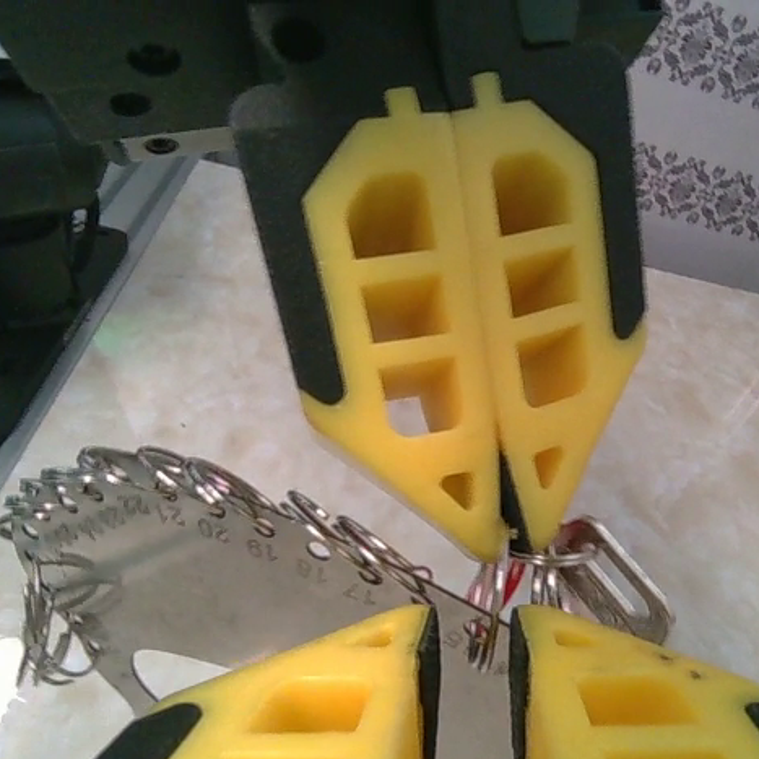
8 centimetres forward along the gripper axis — would that still leave it short of the flat metal plate @ (164, 569)? Answer: nope
left or right for the flat metal plate @ (164, 569)
Tell me briefly. Answer: The flat metal plate @ (164, 569)? left.
